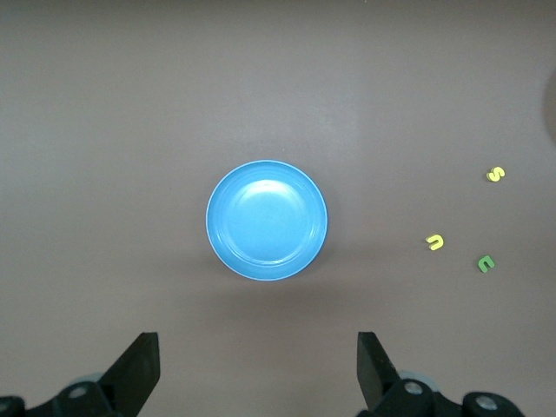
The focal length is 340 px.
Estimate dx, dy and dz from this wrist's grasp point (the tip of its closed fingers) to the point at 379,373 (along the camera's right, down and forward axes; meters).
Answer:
(0.044, -0.006, -0.049)

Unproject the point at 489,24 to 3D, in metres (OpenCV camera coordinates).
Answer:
(0.337, -0.303, 0.538)

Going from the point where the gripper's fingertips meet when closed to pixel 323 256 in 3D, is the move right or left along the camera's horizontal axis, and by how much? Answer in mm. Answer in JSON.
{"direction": "right", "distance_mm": 84}

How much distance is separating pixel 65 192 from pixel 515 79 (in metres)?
0.78

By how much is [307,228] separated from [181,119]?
0.28 meters

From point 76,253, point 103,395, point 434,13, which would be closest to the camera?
point 103,395

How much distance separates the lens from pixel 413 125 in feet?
1.82

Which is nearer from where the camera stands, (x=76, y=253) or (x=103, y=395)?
(x=103, y=395)

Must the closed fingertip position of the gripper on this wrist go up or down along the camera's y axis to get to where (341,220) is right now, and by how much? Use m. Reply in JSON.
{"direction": "up", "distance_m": 0.049}

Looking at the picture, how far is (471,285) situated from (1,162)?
0.83 meters

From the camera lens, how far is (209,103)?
1.829ft

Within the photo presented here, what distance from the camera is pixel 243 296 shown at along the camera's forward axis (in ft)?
1.92

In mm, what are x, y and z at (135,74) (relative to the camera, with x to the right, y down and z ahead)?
(-242, -229, 555)

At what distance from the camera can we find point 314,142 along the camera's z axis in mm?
560

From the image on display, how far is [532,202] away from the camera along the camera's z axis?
0.56m

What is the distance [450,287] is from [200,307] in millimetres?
436

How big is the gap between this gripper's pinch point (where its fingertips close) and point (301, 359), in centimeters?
47.4

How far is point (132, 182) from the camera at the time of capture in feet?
1.87

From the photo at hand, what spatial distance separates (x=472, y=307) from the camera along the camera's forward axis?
1.903 feet

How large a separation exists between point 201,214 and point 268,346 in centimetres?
26.0

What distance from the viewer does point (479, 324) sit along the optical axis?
58.2 cm

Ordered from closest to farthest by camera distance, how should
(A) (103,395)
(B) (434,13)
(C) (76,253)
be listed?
(A) (103,395) < (B) (434,13) < (C) (76,253)

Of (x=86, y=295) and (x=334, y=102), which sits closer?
(x=334, y=102)

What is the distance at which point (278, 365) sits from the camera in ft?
1.95

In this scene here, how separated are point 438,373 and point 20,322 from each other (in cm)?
74.9

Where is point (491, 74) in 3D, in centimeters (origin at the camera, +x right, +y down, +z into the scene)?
(34.4, -22.6, 54.5)
